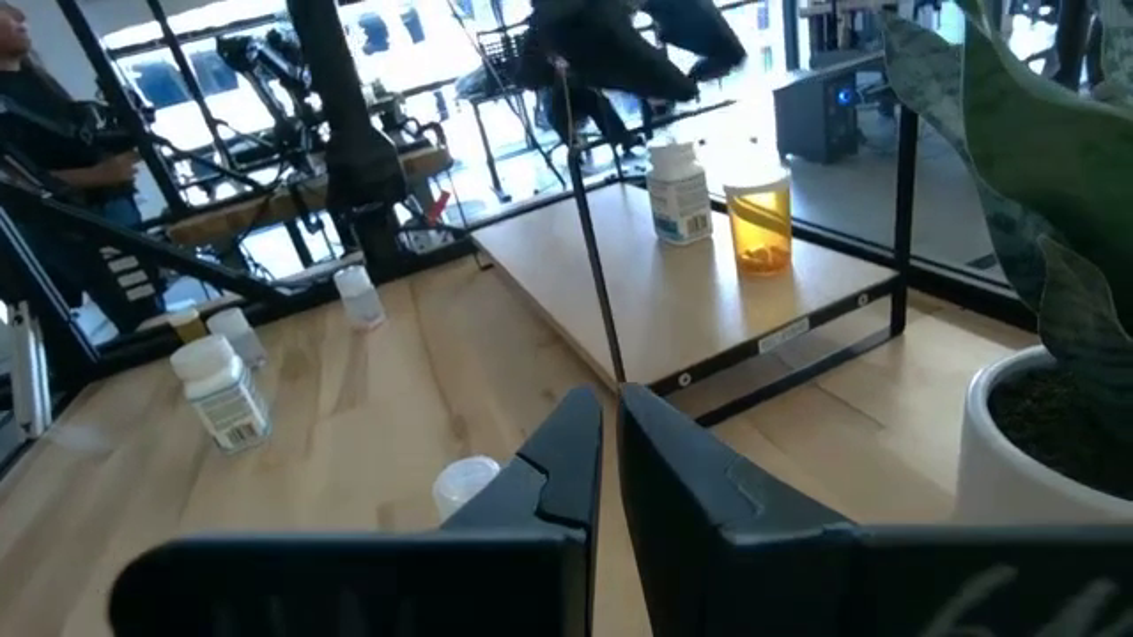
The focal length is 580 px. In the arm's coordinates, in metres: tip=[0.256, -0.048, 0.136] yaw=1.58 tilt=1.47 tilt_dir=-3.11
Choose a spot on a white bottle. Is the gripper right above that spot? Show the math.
White bottle: pixel (675, 191)
Going straight down, the gripper lands: below the picture
Error right in the picture ≈ 0.060 m
Error up in the picture ≈ 0.352 m
Picture right, in the arm's axes = (cos(yaw), sin(yaw)) = (cos(1.58), sin(1.58)) = (-0.009, 1.000)
Picture up, in the arm's axes = (-sin(yaw), cos(yaw)) = (-1.000, -0.009)
Move = error right × picture right + error up × picture up = 0.060 × (-0.009, 1.000) + 0.352 × (-1.000, -0.009) = (-0.353, 0.057) m
New position = tip + move = (0.256, -0.048) + (-0.353, 0.057) = (-0.097, 0.009) m
Distance to move = √((-0.353)² + 0.057²) = 0.358 m
Lined up (within 0.02 m)? 0.358 ≥ 0.02, so no
